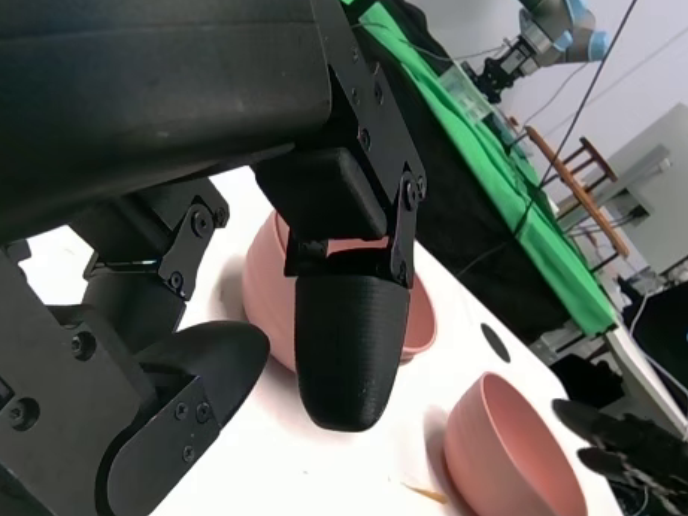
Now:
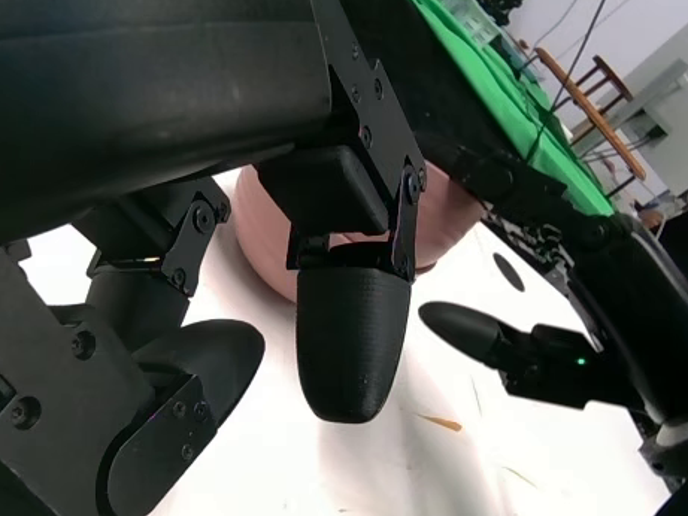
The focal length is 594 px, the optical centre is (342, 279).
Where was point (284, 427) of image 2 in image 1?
[276, 492]
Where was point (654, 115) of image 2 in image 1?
[637, 195]
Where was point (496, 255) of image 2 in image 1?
[483, 325]
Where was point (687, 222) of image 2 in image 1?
[668, 300]
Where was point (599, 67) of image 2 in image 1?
[585, 148]
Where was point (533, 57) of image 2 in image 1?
[523, 134]
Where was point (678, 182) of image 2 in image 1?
[659, 260]
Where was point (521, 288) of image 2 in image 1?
[507, 359]
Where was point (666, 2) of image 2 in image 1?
[648, 90]
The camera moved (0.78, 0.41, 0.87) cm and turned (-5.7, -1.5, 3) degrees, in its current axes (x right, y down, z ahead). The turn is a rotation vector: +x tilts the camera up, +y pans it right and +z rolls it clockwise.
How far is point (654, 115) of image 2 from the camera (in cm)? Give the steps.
Same point in image 1: (637, 195)
Lens distortion: small
With the camera's turn undone = (637, 195) rotated by (5.7, 1.5, -3) degrees = (657, 116)
Shift in x = 657 - 654 = 3 px, too small to triangulate
Depth by eye ≈ 158.1 cm
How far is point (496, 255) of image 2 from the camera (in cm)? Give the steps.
Same point in image 1: (483, 325)
Lens distortion: small
With the camera's turn undone = (483, 325) rotated by (5.7, 1.5, -3) degrees = (500, 258)
Shift in x = 500 - 496 = 4 px, too small to triangulate
Depth by eye ≈ 73.7 cm
